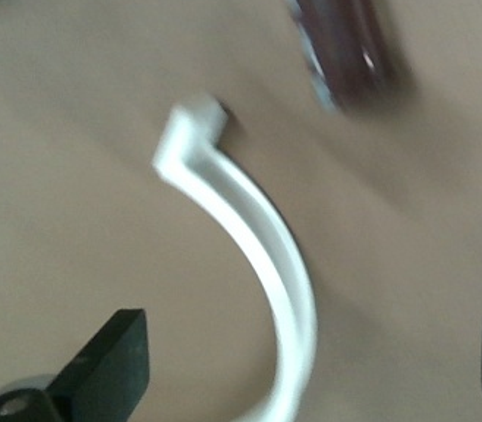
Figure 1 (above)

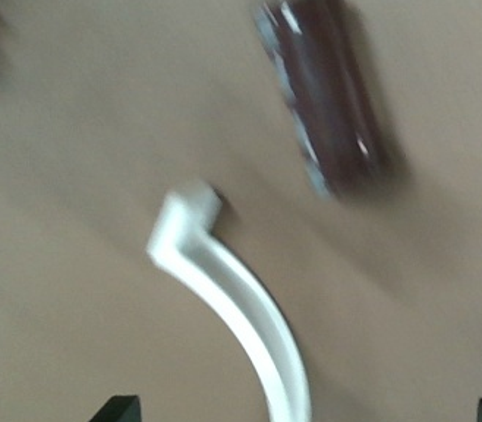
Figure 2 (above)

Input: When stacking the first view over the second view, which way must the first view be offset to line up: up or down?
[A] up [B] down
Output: [B] down
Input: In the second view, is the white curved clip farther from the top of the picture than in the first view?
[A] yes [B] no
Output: [A] yes
